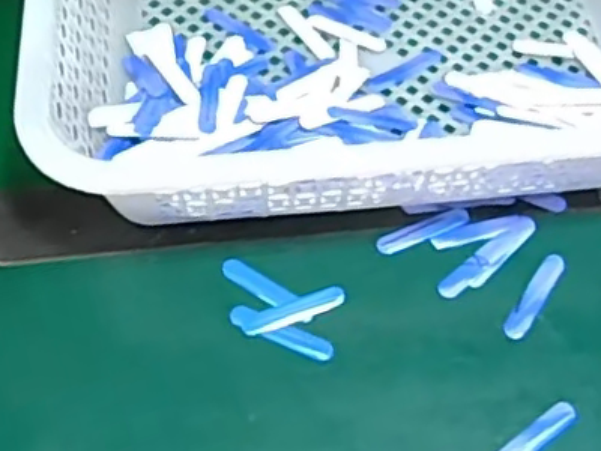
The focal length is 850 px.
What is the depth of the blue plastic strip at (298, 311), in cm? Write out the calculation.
Endpoints: (238, 327), (344, 296)
Physical span ≈ 5.3 cm
Apparent span = √((344 - 238)² + (327 - 296)²) = 110 px
Depth = focal length × physical span / apparent span = 850 × 5.3 / 110 = 41.0 cm
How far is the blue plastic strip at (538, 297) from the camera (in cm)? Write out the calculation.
Endpoints: (560, 255), (509, 339)
Physical span ≈ 4.8 cm
Apparent span = √((560 - 509)² + (339 - 255)²) = 98 px
Depth = focal length × physical span / apparent span = 850 × 4.8 / 98 = 41.6 cm
